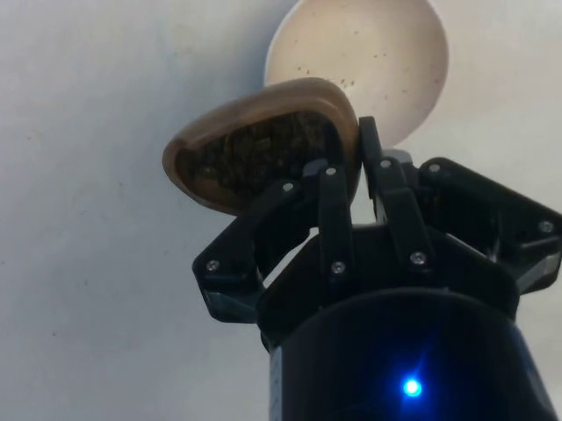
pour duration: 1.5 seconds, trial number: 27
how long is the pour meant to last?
the pour is meant to last 1.5 seconds.
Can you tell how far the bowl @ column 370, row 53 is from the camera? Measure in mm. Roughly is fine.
378 mm
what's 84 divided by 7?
84 divided by 7 is 12.
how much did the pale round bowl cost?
can't tell that from the photo
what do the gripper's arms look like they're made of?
looks like black plastic or painted metal
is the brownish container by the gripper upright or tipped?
it's tipped over to one side.
